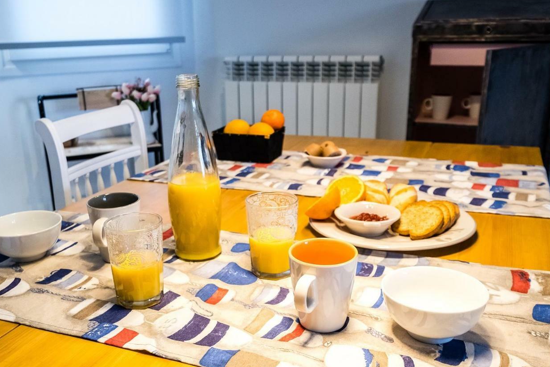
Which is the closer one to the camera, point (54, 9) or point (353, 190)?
point (353, 190)

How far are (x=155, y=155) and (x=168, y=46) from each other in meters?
0.87

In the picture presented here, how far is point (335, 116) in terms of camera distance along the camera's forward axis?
3.11 metres

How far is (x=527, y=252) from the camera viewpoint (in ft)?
2.97

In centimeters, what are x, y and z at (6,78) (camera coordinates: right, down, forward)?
(-131, -51, 245)

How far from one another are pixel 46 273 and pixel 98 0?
7.78 ft

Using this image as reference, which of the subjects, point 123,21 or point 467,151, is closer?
point 467,151

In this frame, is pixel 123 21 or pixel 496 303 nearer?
pixel 496 303

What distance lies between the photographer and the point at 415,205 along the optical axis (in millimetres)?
1013

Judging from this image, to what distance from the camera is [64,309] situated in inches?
28.4

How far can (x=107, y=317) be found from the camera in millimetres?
699

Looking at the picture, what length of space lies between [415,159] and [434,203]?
22.6 inches

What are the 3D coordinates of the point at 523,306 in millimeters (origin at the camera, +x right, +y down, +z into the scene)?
(355, 175, 711)

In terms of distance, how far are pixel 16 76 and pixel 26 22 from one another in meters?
0.28

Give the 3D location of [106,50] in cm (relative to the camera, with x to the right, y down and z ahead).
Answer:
(-97, -77, 289)

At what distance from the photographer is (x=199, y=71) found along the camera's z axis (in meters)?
3.45

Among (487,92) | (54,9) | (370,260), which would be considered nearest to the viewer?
(370,260)

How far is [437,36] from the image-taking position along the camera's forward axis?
7.65ft

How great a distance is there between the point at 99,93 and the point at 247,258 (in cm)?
212

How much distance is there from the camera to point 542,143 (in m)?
2.39

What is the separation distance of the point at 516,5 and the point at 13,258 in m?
2.49

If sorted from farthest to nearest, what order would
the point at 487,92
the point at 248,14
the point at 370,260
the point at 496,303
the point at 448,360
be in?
the point at 248,14
the point at 487,92
the point at 370,260
the point at 496,303
the point at 448,360

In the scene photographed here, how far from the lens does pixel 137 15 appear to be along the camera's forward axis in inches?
119
